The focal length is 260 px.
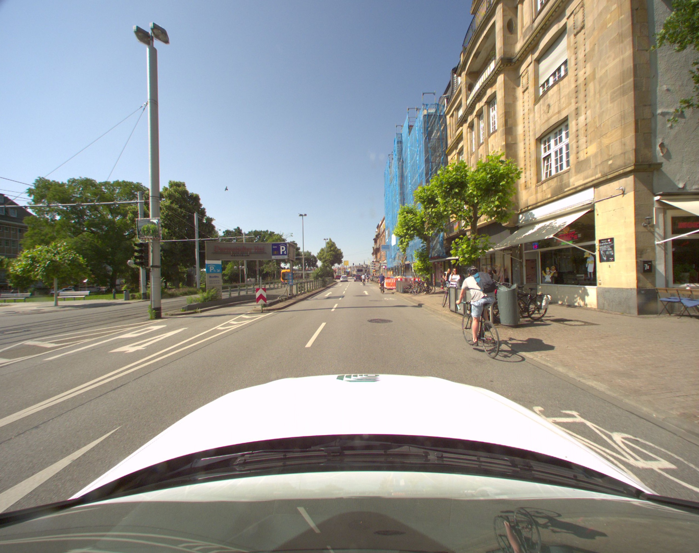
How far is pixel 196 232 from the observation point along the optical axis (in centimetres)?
3321

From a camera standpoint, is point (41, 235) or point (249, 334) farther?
point (41, 235)

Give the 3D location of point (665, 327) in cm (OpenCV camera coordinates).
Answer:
(712, 118, 600)

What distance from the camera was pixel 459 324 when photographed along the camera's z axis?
8101mm

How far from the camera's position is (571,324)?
684 cm

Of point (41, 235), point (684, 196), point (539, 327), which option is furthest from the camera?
point (41, 235)

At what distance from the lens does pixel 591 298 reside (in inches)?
362

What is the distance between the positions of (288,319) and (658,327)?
10.1m

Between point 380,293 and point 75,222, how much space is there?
51.2 metres

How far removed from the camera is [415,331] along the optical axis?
711cm

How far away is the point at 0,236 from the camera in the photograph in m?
56.6

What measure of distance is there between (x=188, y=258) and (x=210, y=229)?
5.48 meters

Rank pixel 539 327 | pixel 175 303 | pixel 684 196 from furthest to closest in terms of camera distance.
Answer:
pixel 175 303
pixel 684 196
pixel 539 327

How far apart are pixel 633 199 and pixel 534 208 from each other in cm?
420

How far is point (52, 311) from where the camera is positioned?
18.5 metres

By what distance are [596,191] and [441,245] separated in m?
13.1

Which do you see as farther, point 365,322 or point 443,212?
point 443,212

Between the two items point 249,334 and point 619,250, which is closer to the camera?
point 249,334

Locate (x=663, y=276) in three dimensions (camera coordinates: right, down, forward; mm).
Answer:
(9069, 59, 7680)

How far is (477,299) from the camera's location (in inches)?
198

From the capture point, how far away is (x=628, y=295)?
309 inches

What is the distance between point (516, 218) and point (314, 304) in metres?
11.3

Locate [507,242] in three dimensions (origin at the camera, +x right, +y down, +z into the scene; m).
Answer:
(7.03, -1.48, 12.04)
